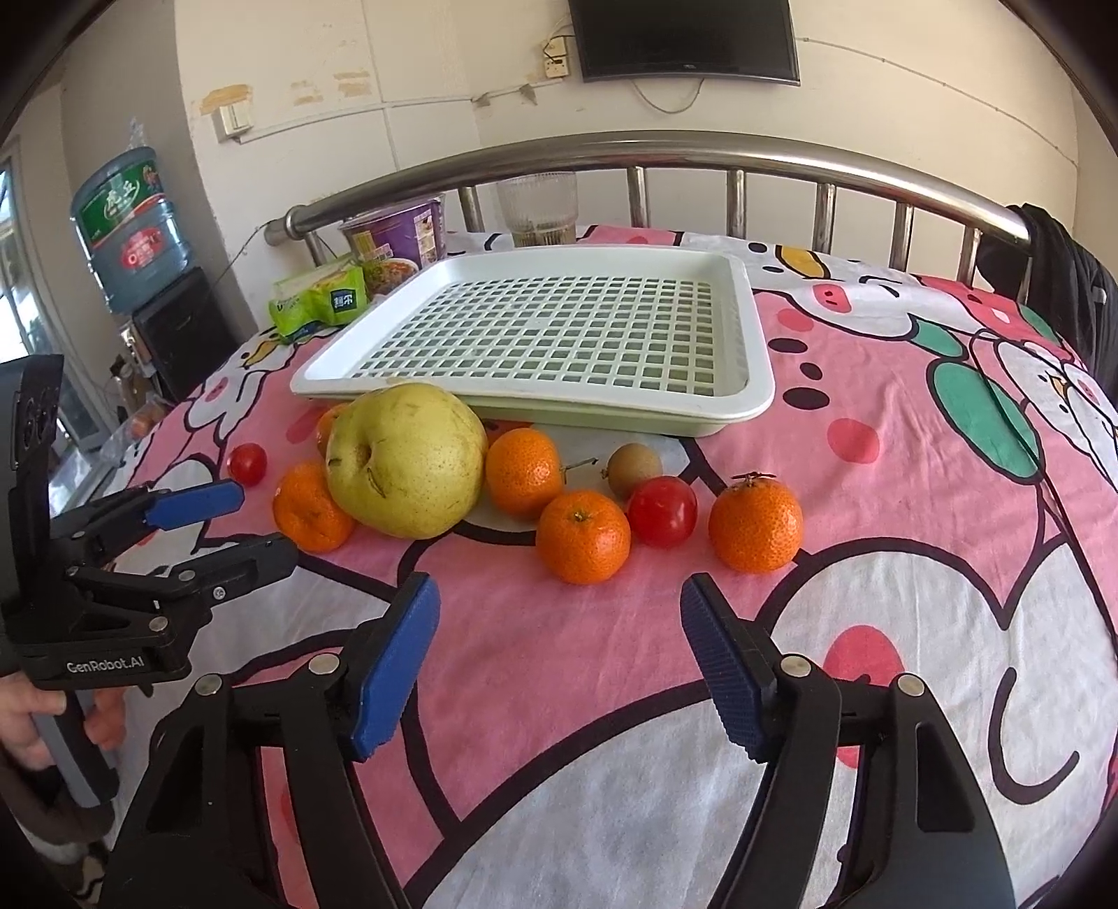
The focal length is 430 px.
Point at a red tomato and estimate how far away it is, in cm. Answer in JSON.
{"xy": [662, 506], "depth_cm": 16.4}
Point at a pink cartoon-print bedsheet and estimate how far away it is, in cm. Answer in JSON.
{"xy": [560, 762], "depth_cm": 11.9}
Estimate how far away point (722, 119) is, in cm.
104.1
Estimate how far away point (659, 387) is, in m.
0.237
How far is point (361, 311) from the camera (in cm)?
39.2
